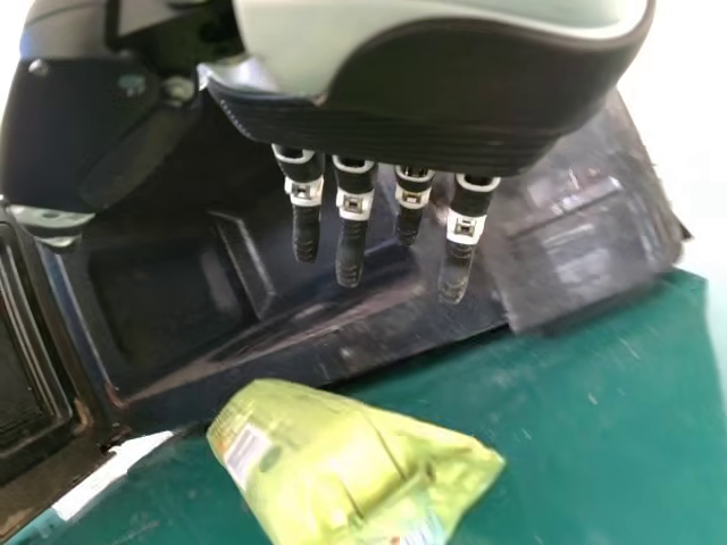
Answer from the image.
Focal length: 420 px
The biscuit packet at (340,464) has a depth from the camera of 8.7 centimetres.
Measured from the camera, the spot at (408,293) is 24.9 centimetres away.
Between the spot at (319,329) and the spot at (397,457), the more distant from the lens is the spot at (319,329).
From the look of it, the spot at (532,375) is 18.2 centimetres from the camera.
A string stretched from the biscuit packet at (340,464) to the spot at (408,293) would measure 16.5 centimetres.
Comparing the spot at (52,471) with the spot at (429,495), the object at greater depth is the spot at (52,471).
